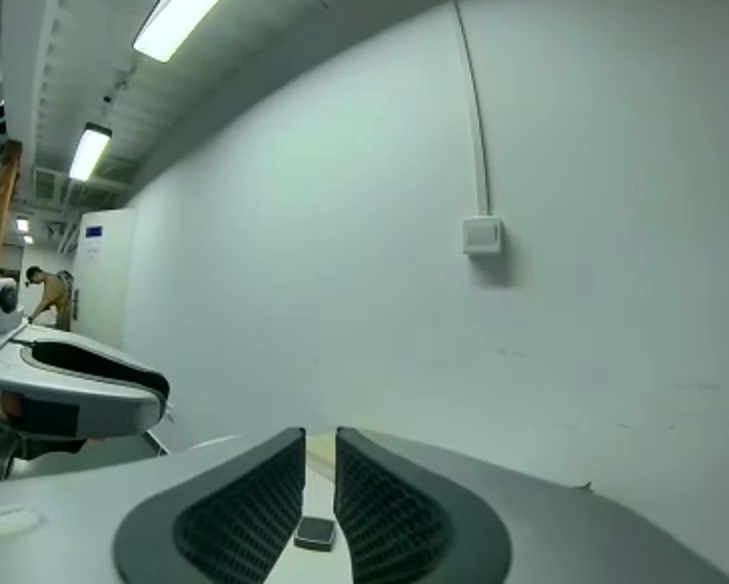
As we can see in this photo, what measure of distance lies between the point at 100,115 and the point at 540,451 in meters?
3.23

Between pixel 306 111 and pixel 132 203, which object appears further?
pixel 132 203

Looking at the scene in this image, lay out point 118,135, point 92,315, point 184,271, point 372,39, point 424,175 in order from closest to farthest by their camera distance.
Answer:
point 424,175 → point 372,39 → point 184,271 → point 118,135 → point 92,315

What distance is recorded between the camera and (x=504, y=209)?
0.70 metres

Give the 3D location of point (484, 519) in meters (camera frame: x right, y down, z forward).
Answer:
(0.029, 0.052, 0.059)

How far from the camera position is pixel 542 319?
645mm

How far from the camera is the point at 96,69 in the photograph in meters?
1.20

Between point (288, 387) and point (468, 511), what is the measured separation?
1062 millimetres

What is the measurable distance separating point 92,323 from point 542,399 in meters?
3.54

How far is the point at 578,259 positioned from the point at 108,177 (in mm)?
4086

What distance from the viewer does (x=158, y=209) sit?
1.97 meters

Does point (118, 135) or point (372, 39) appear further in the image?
point (118, 135)

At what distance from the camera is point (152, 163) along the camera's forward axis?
2.23 meters

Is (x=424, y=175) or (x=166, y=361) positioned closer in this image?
(x=424, y=175)

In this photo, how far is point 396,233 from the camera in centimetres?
86.0

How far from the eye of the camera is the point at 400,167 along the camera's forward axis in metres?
0.87

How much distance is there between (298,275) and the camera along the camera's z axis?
1059mm

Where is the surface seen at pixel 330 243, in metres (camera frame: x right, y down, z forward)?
(-0.111, -0.163, 0.989)

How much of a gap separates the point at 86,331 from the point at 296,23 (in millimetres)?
3267

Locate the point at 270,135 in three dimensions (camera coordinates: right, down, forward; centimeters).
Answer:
(-41.1, -71.7, 123.3)

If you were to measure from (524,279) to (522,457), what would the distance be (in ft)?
1.34

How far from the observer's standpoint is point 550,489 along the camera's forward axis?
0.07m

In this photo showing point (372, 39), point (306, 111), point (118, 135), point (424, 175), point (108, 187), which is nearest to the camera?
point (424, 175)
